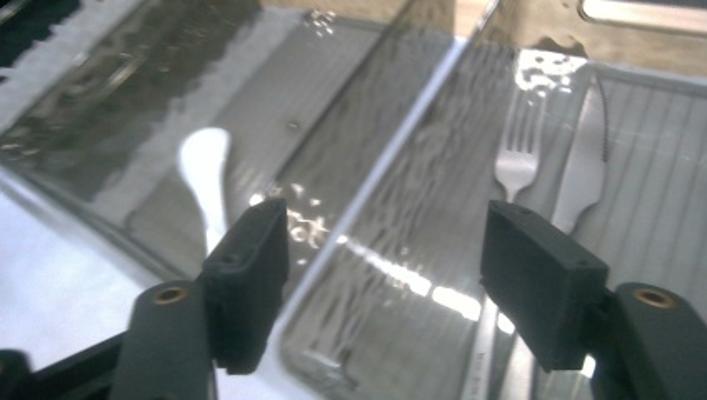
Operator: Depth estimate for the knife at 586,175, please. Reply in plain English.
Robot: I'd say 0.209 m.
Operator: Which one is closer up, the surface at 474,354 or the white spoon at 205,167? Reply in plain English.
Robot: I'd say the surface at 474,354.
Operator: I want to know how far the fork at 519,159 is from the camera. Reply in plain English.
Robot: It's 0.224 m away.
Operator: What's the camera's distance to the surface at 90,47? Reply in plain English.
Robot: Roughly 0.250 m.
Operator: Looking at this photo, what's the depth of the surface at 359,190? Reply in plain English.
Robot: About 0.234 m.
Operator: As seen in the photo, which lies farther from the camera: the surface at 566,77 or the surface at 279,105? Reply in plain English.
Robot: The surface at 279,105 is more distant.
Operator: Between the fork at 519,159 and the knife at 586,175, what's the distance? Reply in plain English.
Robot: I'd say 0.037 m.
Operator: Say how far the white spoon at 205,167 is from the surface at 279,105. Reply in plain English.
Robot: Just about 0.078 m.
